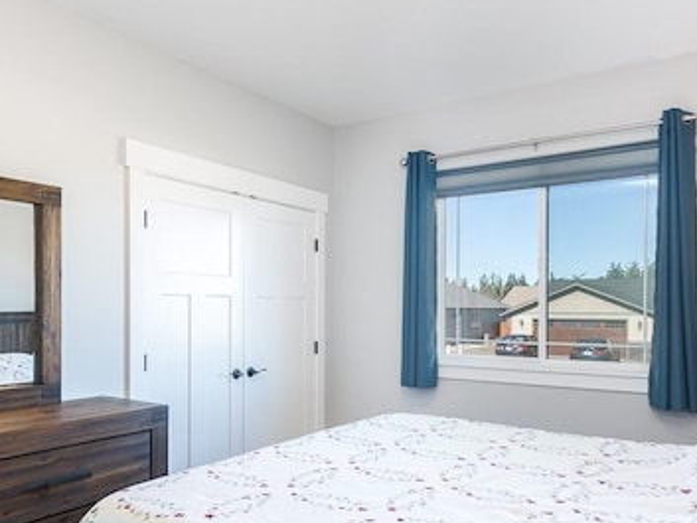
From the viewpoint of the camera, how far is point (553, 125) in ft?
11.8

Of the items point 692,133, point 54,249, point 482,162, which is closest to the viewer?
point 54,249

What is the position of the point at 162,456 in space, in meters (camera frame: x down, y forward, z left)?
(0.86, 2.44, 0.82)

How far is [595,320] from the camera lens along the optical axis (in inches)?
137

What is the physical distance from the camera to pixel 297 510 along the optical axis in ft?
5.05

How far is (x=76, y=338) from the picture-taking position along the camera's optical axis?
2.66 metres

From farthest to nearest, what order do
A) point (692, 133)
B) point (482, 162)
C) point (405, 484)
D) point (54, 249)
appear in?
point (482, 162) → point (692, 133) → point (54, 249) → point (405, 484)

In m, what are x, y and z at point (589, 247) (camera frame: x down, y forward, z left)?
(-0.07, 3.53, -1.44)

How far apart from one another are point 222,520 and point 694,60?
330 centimetres

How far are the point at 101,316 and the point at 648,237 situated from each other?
3.00 m

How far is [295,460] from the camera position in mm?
2056

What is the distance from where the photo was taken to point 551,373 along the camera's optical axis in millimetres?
3496

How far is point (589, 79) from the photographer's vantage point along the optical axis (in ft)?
11.5

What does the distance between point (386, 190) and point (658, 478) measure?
273cm

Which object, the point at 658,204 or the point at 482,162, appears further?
the point at 482,162

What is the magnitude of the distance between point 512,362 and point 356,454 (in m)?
1.77

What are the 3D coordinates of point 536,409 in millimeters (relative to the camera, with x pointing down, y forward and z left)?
(924, 3527, -1156)

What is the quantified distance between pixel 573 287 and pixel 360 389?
5.34 ft

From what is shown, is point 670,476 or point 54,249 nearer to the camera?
point 670,476

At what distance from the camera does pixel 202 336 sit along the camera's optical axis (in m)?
3.31

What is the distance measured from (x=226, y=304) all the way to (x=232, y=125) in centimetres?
110

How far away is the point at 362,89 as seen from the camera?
12.3ft
